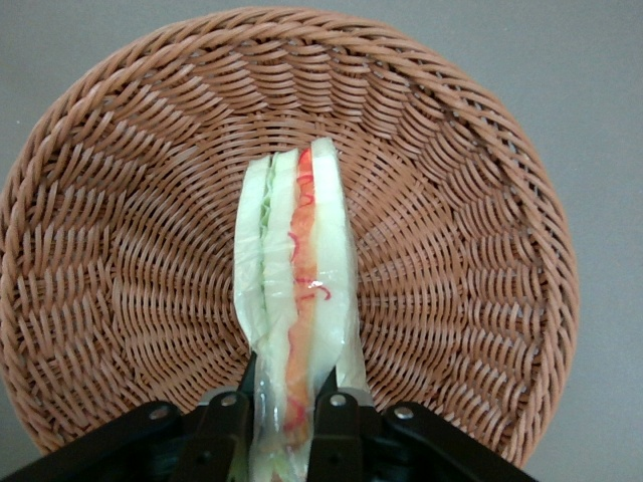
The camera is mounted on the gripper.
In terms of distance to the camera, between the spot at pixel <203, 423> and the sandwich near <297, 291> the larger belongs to the sandwich near <297, 291>.
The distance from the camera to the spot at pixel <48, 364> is 8.3 inches.
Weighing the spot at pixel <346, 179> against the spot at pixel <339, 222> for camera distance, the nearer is the spot at pixel <339, 222>.
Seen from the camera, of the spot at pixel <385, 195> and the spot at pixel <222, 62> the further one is the spot at pixel <385, 195>.
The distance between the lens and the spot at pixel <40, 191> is 7.5 inches.
